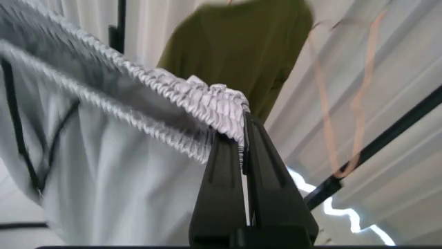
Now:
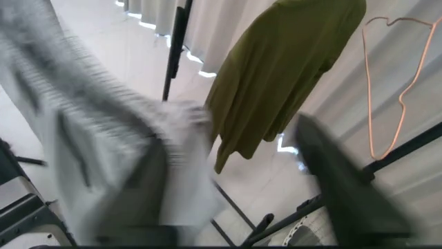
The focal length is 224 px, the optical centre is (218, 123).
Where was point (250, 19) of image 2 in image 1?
hidden
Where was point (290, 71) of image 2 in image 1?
[241, 86]
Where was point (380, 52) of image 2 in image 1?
[328, 54]
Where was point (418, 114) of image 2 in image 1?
[370, 109]
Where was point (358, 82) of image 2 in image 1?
[312, 85]
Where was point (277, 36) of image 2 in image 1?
[219, 50]
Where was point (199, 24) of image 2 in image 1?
[148, 42]
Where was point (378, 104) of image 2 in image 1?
[333, 104]
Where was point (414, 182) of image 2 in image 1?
[377, 174]
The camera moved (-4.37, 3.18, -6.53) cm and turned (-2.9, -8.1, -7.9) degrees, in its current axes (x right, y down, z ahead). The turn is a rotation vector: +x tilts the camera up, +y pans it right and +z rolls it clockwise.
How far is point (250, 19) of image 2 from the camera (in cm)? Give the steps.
Same point in image 1: hidden, so can't triangulate
Estimated depth ≈ 129.8 cm
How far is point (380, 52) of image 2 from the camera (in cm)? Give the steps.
Same point in image 1: (328, 54)
Lens distortion: small
With the camera's turn undone = (328, 54) rotated by (2.9, 8.1, 7.9) degrees = (383, 54)
Disparity in x = 383 − 380 = 3 px, too small to triangulate
Estimated depth ≈ 92.2 cm
